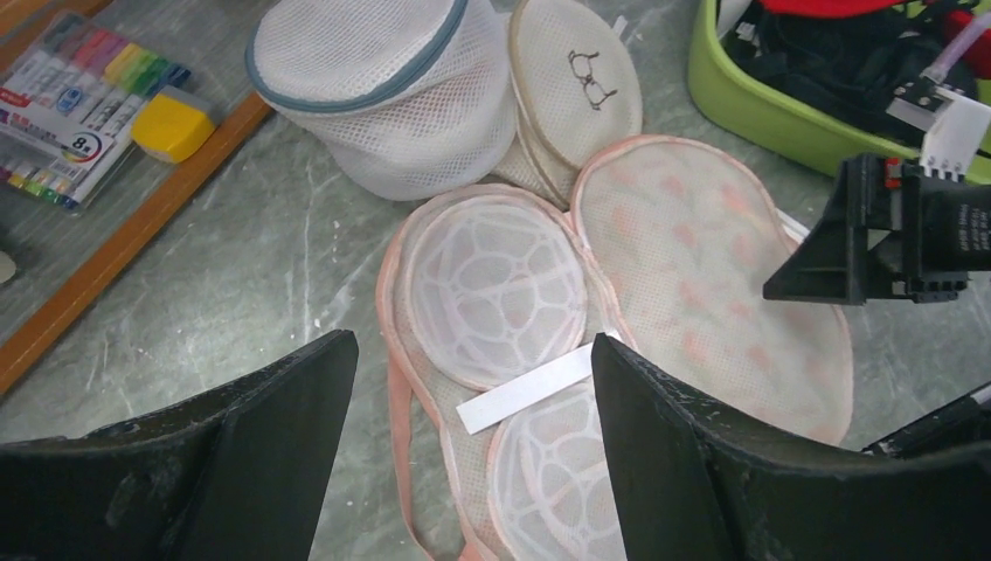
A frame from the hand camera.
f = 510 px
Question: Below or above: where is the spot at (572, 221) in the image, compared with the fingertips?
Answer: above

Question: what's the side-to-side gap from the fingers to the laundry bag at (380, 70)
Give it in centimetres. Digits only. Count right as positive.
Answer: -6.6

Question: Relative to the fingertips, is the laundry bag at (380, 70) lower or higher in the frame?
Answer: higher

